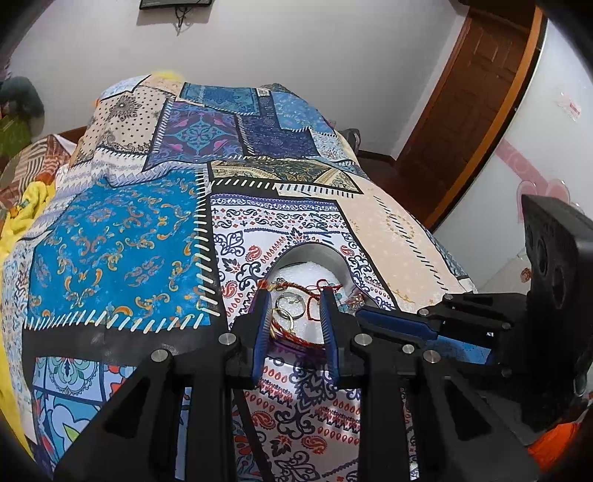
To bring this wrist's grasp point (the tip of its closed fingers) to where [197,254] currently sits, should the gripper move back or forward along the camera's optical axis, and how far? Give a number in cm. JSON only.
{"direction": "forward", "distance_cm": 5.6}

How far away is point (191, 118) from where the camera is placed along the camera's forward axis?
44.7 centimetres

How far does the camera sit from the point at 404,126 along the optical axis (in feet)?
6.059

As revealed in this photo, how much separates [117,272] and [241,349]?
0.499 ft

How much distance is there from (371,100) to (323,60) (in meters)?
0.564

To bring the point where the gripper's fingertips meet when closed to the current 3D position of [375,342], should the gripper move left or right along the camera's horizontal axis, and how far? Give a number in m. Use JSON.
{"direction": "right", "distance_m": 0.030}

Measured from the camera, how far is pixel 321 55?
1.125m

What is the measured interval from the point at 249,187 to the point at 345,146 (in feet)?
1.706

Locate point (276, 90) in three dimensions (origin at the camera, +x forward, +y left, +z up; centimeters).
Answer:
(66.7, 7.1, 51.1)

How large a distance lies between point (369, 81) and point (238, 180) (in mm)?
1702

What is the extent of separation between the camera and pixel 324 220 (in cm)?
27.6

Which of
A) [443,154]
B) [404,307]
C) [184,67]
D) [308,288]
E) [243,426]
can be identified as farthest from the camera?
[443,154]

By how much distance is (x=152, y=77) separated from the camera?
0.475 m

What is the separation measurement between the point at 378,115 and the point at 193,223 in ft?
6.465

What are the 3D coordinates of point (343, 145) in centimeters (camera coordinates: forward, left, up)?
(66.8, -14.6, 29.3)

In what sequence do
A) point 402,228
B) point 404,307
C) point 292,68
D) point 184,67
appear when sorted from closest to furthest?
point 404,307 → point 402,228 → point 184,67 → point 292,68

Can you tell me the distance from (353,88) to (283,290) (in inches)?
68.99

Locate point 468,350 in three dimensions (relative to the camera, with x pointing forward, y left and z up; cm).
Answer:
(17.3, -18.7, -12.2)

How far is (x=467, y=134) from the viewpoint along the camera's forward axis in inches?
49.73

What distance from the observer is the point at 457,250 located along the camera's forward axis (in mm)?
1017

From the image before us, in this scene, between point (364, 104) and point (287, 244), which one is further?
point (364, 104)

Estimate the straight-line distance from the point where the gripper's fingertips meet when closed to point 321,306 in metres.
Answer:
0.022

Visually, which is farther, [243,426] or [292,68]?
[292,68]

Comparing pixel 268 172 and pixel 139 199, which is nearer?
pixel 139 199

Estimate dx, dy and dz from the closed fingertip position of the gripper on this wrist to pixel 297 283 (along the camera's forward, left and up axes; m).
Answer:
(0.045, 0.000, 0.000)

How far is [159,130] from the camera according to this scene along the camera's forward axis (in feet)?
1.299

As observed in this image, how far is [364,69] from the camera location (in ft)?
4.190
